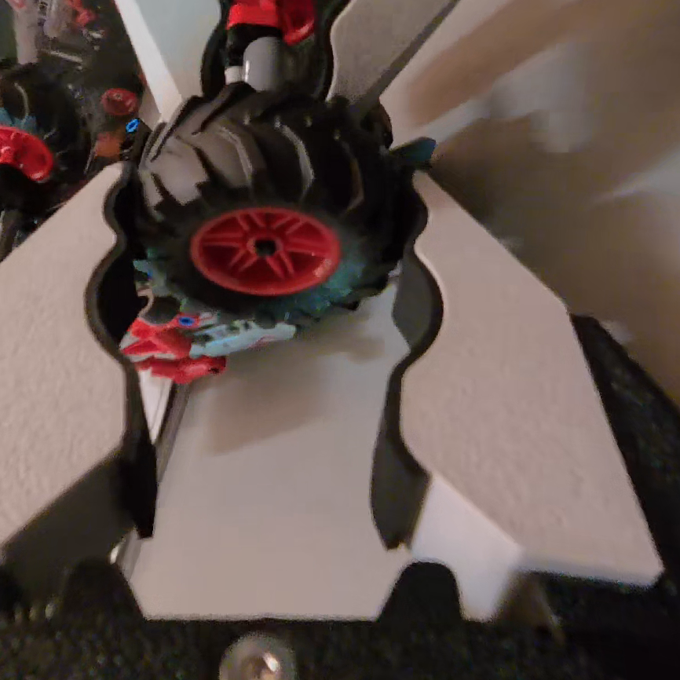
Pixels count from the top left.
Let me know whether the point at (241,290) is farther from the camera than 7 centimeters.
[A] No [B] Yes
[B]
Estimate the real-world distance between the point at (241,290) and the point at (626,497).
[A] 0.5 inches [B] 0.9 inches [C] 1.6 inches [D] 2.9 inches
[D]
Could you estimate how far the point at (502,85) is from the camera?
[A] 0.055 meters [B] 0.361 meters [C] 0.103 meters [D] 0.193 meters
[D]
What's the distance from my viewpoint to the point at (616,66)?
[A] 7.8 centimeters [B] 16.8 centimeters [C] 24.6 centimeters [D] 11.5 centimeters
[B]
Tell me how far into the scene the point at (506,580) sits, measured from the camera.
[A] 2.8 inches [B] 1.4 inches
[A]
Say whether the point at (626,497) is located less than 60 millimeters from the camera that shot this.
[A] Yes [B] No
[B]
